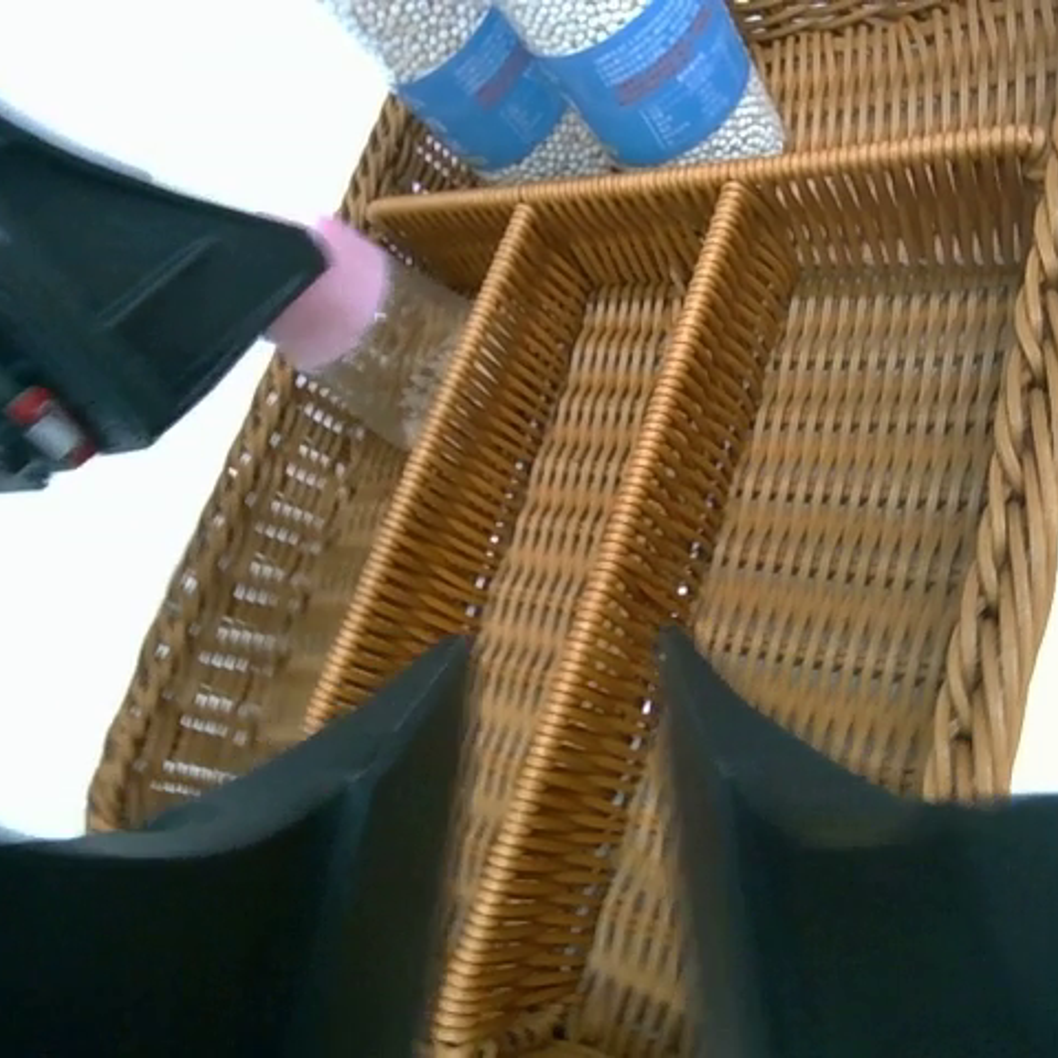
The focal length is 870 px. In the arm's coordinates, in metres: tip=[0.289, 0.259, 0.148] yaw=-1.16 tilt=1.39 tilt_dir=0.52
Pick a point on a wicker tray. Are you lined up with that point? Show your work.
Wicker tray: pixel (761, 402)
Where the gripper would land, going straight down: (794, 775)
Gap right in the picture ≈ 0.007 m (measured parallel to the ground, though from here the point appears left of the landing spot)
Gap up in the picture ≈ 0.118 m
Picture right, in the arm's axes = (cos(yaw), sin(yaw)) = (cos(-1.16), sin(-1.16)) = (0.399, -0.917)
Picture up, in the arm's axes = (-sin(yaw), cos(yaw)) = (0.917, 0.399)
Move = gap right · picture right + gap up · picture up = 0.007 · (0.399, -0.917) + 0.118 · (0.917, 0.399) = (0.111, 0.041) m
Goal = tip + move = (0.289, 0.259) + (0.111, 0.041) = (0.400, 0.300) m
Length of the move = √(0.111² + 0.041²) = 0.118 m
Lined up (within 0.02 m)? 0.118 ≥ 0.02, so no
